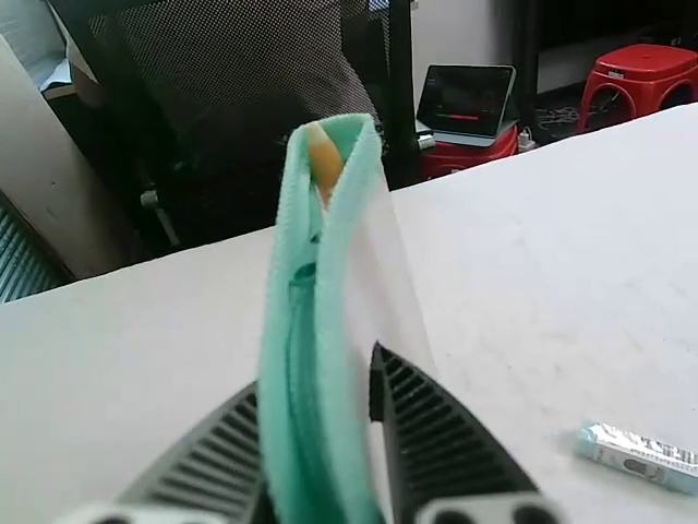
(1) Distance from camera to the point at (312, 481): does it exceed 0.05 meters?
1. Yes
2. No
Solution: 1.
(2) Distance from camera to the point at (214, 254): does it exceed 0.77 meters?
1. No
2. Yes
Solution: 1.
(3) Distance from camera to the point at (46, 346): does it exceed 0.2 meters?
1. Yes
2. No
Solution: 1.
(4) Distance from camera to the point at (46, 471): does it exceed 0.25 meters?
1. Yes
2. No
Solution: 1.
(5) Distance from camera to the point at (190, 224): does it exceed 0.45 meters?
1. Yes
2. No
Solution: 1.
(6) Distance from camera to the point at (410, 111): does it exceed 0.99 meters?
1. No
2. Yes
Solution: 1.
